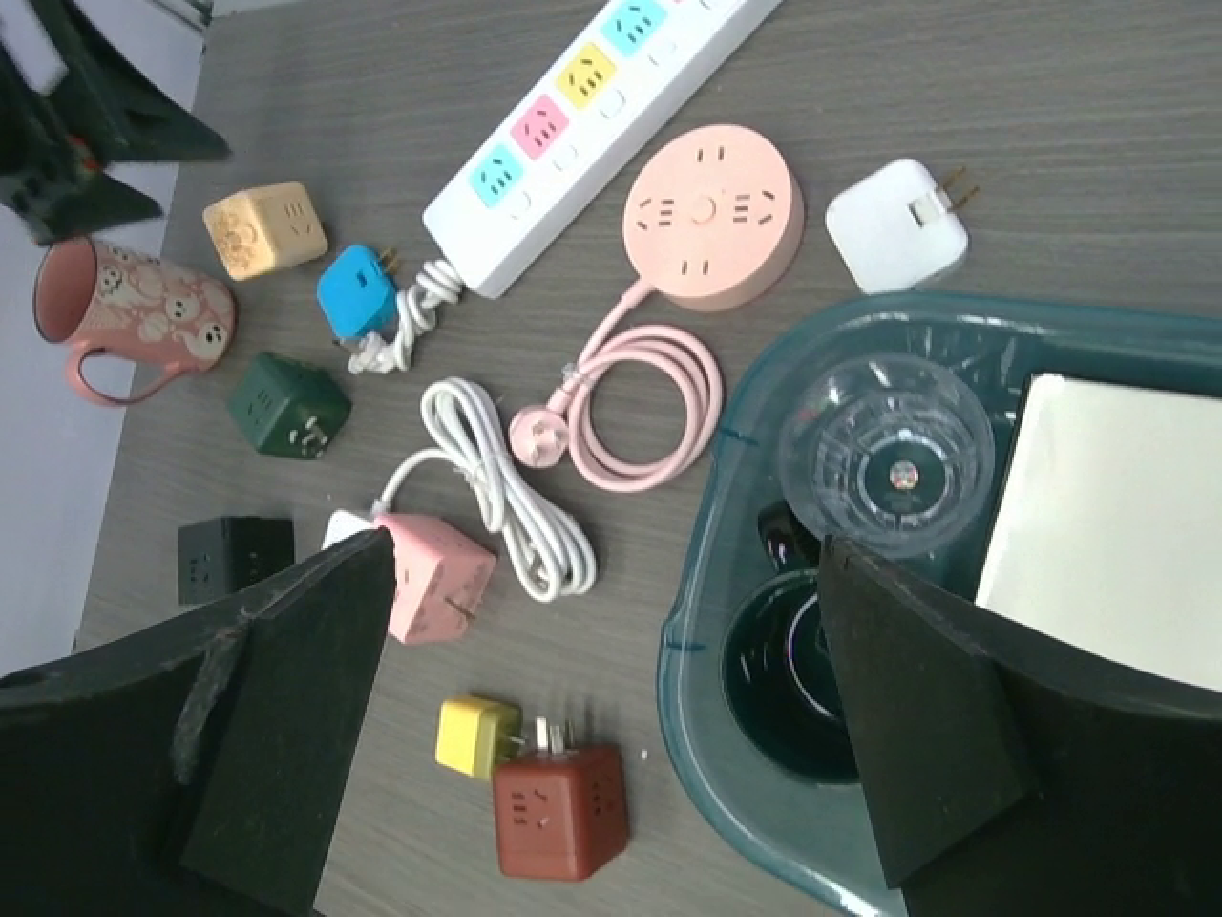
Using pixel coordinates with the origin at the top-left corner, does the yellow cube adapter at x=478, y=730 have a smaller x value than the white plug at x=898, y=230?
Yes.
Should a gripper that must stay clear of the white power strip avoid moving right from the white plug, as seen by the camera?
No.
